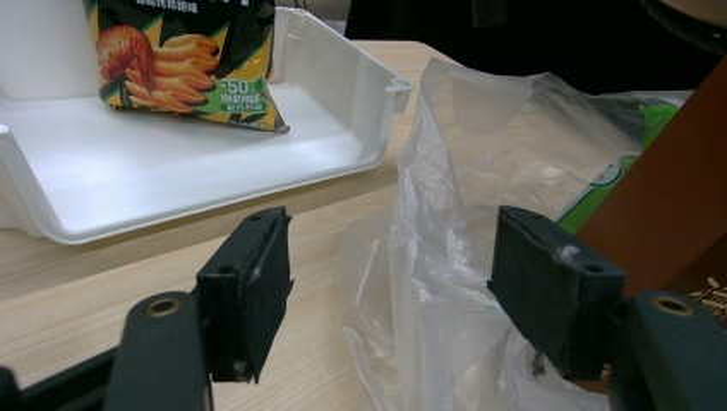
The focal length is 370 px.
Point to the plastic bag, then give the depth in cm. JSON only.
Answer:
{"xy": [446, 213], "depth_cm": 17.5}

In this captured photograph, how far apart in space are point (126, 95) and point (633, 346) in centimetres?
35.1

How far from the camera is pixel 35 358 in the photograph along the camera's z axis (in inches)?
6.60

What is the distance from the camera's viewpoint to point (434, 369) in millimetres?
127

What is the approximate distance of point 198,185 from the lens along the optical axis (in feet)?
0.90

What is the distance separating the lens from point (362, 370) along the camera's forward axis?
190mm

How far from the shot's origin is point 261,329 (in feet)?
0.26

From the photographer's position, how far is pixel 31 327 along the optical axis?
0.579ft

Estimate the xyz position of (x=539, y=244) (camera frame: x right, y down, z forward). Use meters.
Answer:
(0.039, 0.008, 0.082)

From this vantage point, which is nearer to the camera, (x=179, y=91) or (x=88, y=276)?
(x=88, y=276)

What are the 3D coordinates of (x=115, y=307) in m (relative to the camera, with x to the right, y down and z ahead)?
(-0.130, 0.053, 0.193)

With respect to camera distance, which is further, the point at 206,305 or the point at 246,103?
the point at 246,103

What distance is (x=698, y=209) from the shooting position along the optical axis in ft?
0.40

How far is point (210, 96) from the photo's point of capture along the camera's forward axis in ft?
1.02

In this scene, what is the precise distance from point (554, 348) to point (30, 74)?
39.6 centimetres

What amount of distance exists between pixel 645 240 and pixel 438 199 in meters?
0.08

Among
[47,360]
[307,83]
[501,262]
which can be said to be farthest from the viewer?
[307,83]

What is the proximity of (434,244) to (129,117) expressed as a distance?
0.973ft
